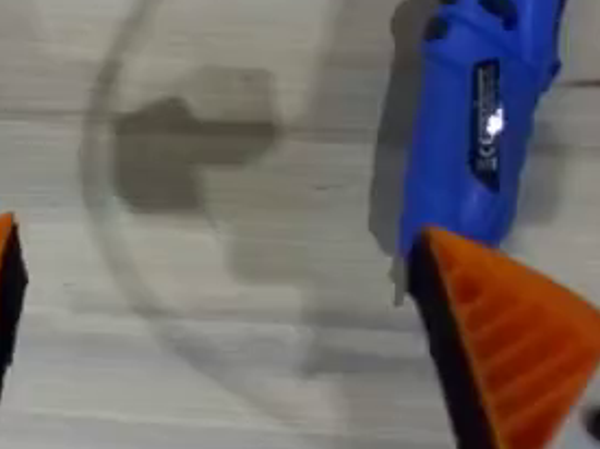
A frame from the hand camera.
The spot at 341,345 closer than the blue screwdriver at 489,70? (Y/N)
N
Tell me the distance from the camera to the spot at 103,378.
Roughly 0.380 metres.
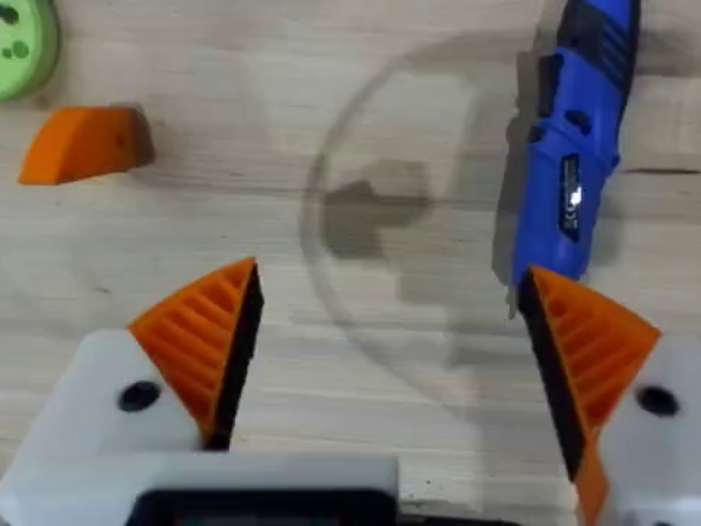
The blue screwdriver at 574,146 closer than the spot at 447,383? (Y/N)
Y
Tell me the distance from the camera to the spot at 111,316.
Roughly 0.396 metres.
